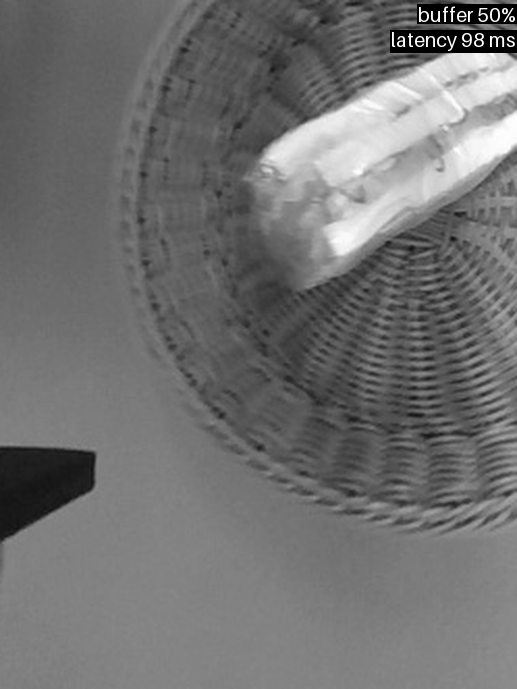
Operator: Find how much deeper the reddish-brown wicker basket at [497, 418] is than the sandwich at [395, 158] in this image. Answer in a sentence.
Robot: The offset in depth of the reddish-brown wicker basket at [497, 418] relative to the sandwich at [395, 158] is 0.088 meters.
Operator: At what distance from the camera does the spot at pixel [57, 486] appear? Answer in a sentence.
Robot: The depth of the spot at pixel [57, 486] is 0.135 meters.
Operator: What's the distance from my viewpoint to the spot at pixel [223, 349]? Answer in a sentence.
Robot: From the lens, the spot at pixel [223, 349] is about 0.410 meters away.
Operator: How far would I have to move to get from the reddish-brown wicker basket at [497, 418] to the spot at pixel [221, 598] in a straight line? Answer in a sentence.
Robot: Measured point to point, the reddish-brown wicker basket at [497, 418] and the spot at pixel [221, 598] are 0.186 meters apart.
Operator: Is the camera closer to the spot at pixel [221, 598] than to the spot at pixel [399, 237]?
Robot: No
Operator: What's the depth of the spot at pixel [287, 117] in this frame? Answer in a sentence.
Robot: The distance from the camera to the spot at pixel [287, 117] is 0.400 meters.
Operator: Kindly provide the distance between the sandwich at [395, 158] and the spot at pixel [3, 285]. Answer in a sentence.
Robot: From the sandwich at [395, 158] to the spot at pixel [3, 285] it is 0.291 meters.
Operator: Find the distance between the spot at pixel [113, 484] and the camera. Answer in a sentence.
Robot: The picture puts the spot at pixel [113, 484] at a depth of 0.479 meters.
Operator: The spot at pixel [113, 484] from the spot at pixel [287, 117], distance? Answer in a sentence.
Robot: The estimated distance from the spot at pixel [287, 117] to the spot at pixel [113, 484] is 0.231 meters.
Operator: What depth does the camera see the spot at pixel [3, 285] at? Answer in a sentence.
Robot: From where the picture was taken, the spot at pixel [3, 285] is about 0.499 meters away.
